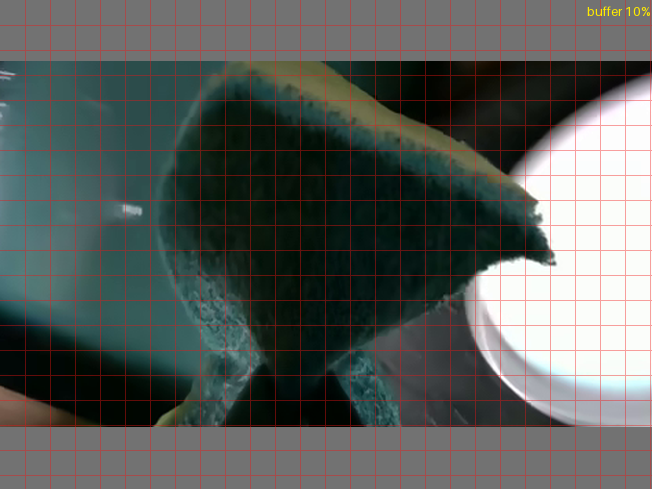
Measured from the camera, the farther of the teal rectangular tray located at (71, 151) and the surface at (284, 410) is the teal rectangular tray located at (71, 151).
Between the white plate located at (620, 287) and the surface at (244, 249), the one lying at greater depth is the white plate located at (620, 287).
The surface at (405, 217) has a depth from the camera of 7.7 cm.
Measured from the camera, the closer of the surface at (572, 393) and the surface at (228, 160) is the surface at (228, 160).
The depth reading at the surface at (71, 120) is 20.2 cm.
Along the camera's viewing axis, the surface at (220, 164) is 8.0 cm out.
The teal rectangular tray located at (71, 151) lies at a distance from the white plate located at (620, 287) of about 28.0 cm.
